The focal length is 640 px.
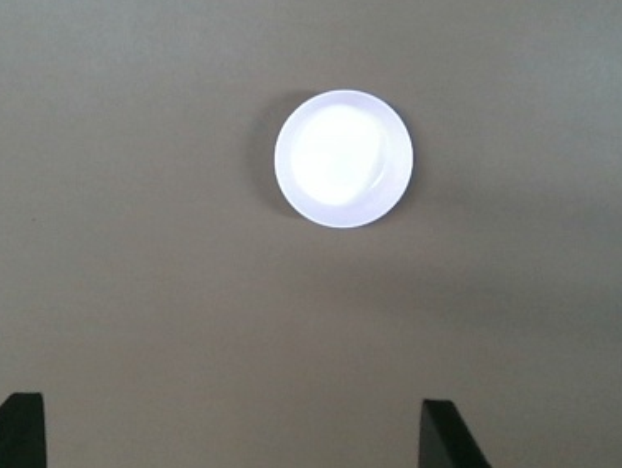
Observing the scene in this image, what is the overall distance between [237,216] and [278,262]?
0.060 meters

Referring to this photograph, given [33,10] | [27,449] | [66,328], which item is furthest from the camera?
[66,328]

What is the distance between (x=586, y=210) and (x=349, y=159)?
0.228 metres

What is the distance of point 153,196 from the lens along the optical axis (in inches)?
23.62

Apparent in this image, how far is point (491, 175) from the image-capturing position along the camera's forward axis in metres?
0.604

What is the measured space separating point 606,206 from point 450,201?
146 mm

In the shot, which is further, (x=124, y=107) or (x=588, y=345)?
(x=588, y=345)

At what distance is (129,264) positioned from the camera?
0.614m

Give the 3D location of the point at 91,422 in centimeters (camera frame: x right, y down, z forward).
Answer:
(-22.4, 19.2, 64.9)

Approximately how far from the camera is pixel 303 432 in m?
0.655

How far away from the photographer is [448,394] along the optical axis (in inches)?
25.51

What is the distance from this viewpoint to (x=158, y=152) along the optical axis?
23.26 inches

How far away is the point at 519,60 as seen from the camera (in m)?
0.581

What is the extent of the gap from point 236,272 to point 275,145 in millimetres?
129

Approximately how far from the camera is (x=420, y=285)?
625 millimetres

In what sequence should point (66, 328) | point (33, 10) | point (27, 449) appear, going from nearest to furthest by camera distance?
point (27, 449) < point (33, 10) < point (66, 328)

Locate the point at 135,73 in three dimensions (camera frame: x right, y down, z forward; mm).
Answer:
(-162, -149, 574)

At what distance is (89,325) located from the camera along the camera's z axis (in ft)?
2.054

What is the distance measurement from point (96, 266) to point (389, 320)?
29.0 centimetres

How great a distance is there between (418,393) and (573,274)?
18.8 centimetres

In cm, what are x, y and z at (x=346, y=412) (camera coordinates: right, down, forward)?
(3.4, 17.7, 65.1)

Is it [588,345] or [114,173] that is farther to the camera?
[588,345]

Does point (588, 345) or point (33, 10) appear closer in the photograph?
point (33, 10)
